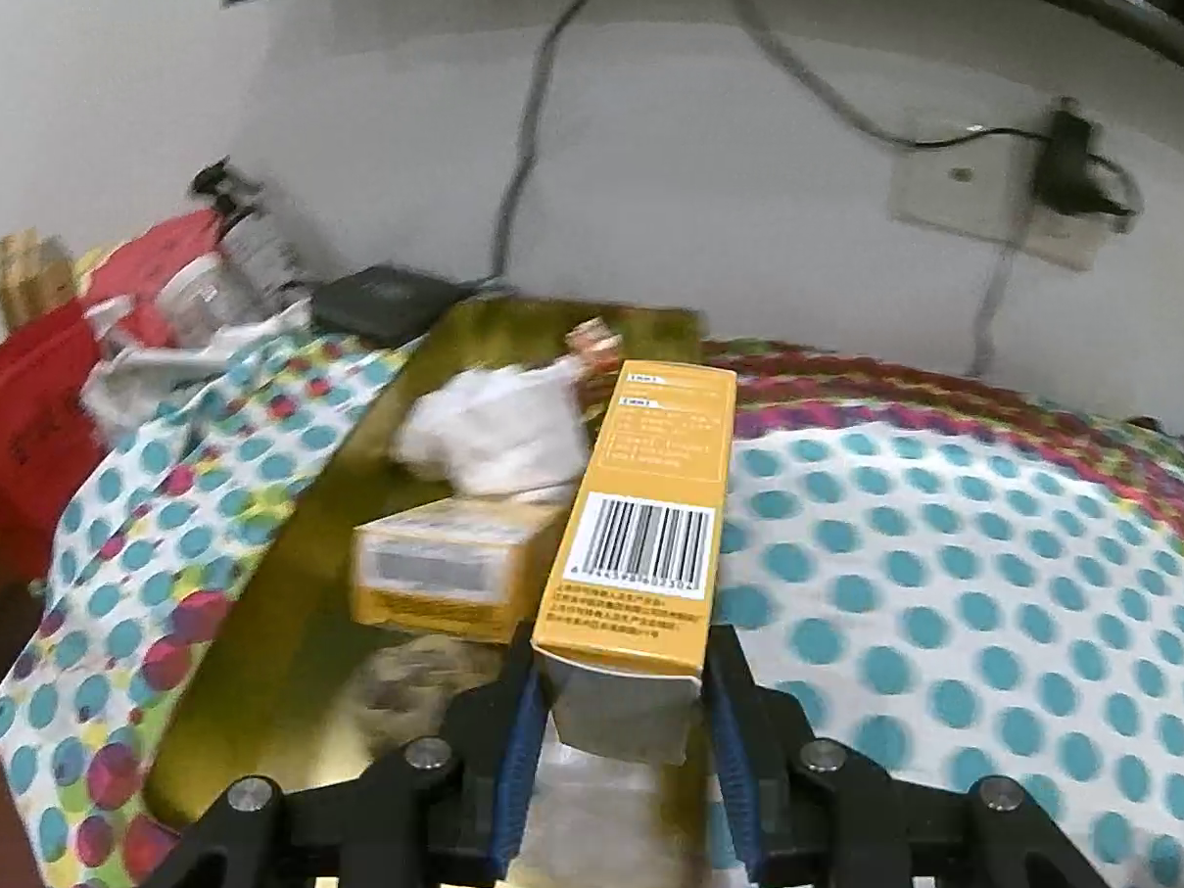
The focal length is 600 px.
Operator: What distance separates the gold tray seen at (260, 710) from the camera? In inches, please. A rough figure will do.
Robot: 7 in
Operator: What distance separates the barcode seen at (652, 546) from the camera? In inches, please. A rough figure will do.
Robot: 4 in
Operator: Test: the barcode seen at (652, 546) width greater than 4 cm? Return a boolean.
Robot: False
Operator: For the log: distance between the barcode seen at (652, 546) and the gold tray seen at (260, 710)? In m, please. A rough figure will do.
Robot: 0.17 m
